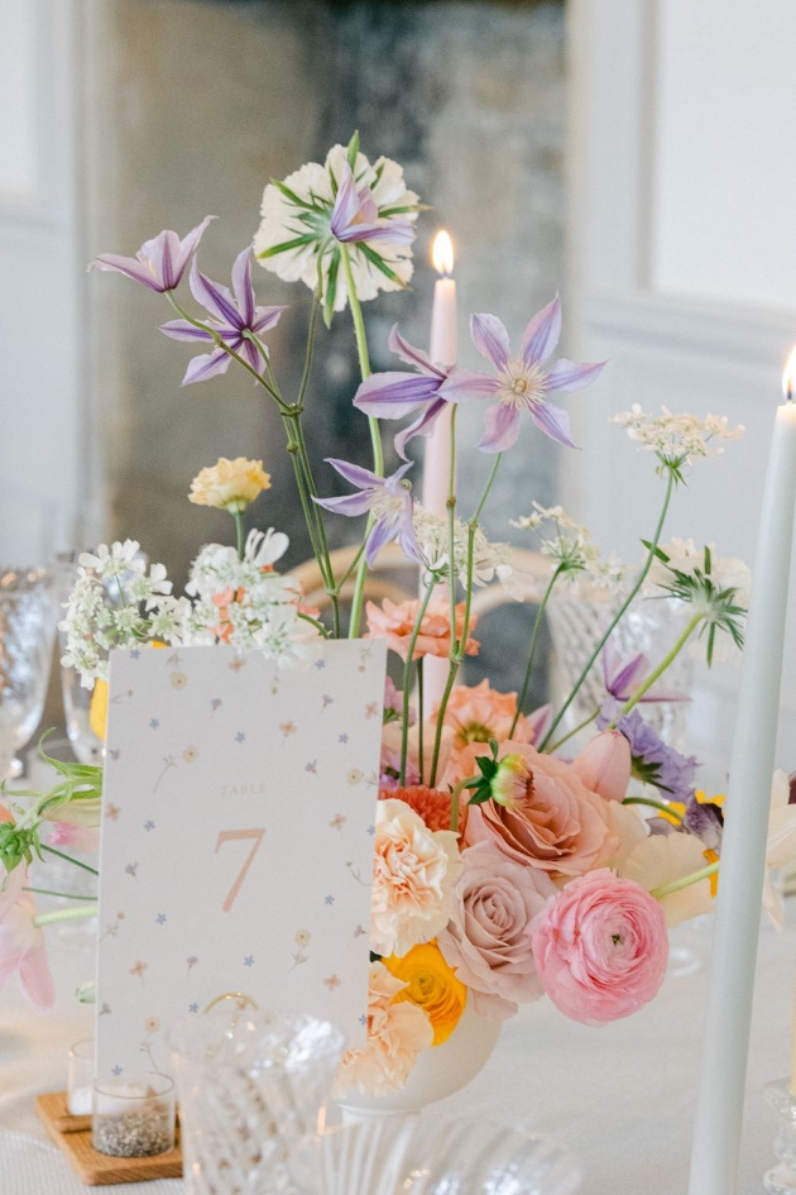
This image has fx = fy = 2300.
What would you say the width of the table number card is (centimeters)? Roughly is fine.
11

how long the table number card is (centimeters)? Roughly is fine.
17

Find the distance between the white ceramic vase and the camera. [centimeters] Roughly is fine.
100

